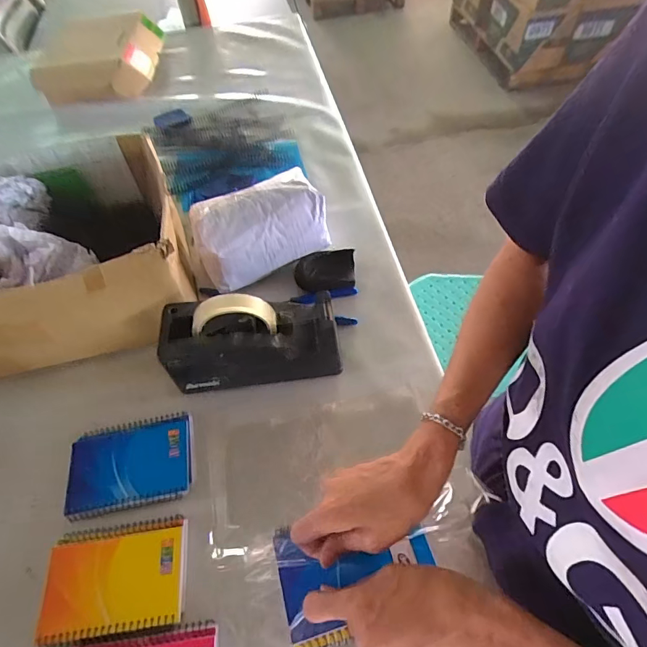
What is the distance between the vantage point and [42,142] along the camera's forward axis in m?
0.822

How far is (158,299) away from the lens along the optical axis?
492 mm

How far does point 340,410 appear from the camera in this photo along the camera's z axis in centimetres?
50.6

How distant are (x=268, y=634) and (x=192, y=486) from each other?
15.8cm

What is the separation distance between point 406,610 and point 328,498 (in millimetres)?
93

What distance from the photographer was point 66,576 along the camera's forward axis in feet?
1.328

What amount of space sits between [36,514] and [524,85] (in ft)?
7.686

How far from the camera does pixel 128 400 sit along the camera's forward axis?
0.522 meters

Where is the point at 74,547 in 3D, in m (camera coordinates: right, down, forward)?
(-0.244, 0.219, 0.417)

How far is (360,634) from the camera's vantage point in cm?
29.5

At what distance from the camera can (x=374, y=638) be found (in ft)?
0.961

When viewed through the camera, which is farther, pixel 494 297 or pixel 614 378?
pixel 494 297

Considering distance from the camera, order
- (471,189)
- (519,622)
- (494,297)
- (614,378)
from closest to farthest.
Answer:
(614,378) < (519,622) < (494,297) < (471,189)

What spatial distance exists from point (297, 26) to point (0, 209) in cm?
90.0

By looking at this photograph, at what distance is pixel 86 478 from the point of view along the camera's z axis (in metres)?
0.460

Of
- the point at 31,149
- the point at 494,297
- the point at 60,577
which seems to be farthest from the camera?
the point at 31,149

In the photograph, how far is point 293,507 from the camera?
0.449m

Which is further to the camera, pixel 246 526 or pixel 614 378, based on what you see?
pixel 246 526

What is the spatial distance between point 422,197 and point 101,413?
1597 millimetres

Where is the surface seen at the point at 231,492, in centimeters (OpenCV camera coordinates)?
(-9.9, 18.2, 45.9)

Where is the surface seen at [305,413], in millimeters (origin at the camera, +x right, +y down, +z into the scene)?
(-21, 108, 507)

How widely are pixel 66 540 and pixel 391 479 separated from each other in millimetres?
333

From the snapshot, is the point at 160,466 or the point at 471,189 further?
the point at 471,189
